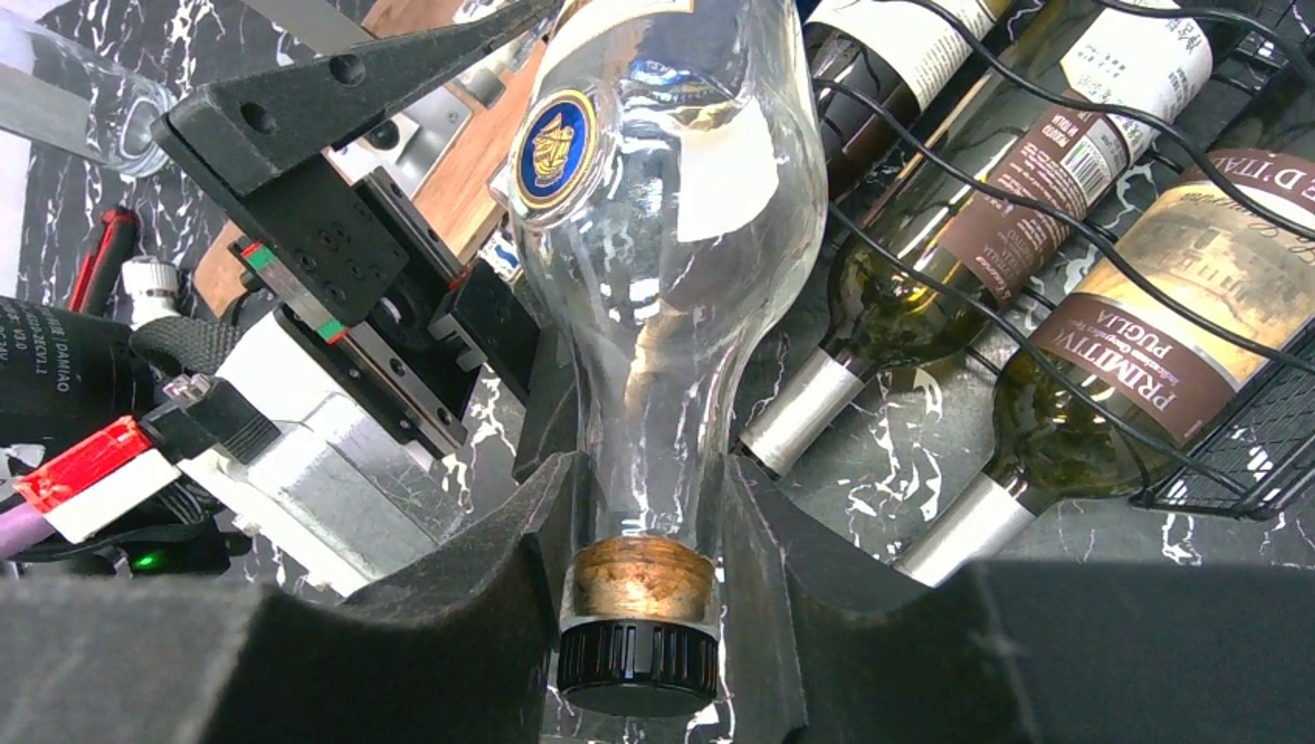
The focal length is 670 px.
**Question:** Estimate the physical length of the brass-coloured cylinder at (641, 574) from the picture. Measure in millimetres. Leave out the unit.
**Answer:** 25

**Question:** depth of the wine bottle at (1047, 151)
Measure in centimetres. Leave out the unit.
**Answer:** 26.8

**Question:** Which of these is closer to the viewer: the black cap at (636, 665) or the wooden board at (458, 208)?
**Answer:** black cap

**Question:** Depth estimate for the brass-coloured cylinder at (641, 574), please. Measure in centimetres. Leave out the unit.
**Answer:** 11.9

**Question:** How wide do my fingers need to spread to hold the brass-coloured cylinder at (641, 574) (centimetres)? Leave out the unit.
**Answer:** 1.4

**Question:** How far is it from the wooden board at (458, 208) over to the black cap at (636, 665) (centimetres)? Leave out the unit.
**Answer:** 41.8

